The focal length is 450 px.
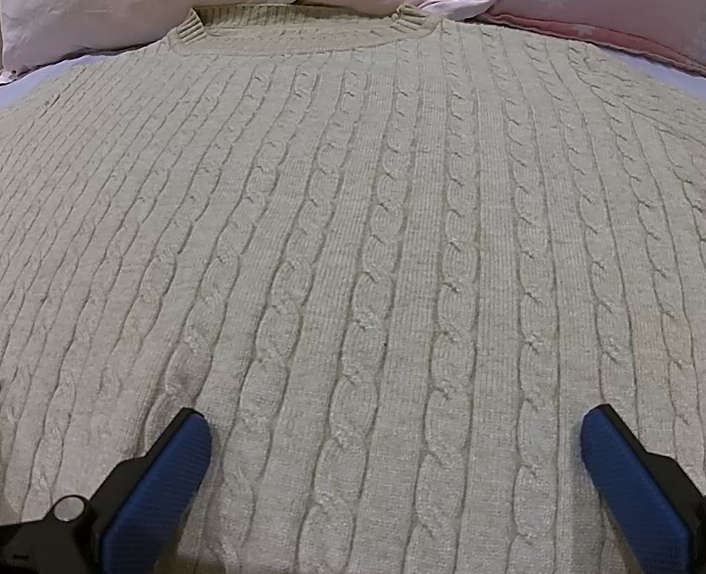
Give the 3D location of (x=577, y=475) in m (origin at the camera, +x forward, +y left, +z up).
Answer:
(0.091, -0.054, -0.046)

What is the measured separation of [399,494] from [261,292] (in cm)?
6.6

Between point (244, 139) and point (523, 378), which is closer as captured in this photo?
point (523, 378)

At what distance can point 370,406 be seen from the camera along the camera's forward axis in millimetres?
105

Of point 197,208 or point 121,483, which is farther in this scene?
point 197,208

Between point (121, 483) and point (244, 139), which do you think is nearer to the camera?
point (121, 483)

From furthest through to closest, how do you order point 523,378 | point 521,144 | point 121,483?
point 521,144
point 523,378
point 121,483

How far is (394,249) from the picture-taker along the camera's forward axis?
0.129 m

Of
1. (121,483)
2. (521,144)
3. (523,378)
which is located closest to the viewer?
(121,483)

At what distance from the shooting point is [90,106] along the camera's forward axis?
0.606 feet

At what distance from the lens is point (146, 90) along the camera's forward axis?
0.608 ft

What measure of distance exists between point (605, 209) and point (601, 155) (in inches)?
1.14

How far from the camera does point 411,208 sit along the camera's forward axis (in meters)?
0.137

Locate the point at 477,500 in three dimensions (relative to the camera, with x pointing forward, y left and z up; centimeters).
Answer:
(9.1, -2.8, -4.9)

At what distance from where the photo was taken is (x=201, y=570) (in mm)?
85

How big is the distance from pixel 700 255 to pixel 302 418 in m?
0.141

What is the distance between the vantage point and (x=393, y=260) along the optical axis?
0.127m

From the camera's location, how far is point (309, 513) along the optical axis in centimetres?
9.2

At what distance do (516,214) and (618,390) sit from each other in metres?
0.063

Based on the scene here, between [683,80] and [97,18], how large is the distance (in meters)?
0.348

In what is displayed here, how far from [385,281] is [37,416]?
4.44 inches

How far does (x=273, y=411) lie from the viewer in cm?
10.6

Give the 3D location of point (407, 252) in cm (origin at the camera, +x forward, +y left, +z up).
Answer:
(12.8, -1.6, 1.0)
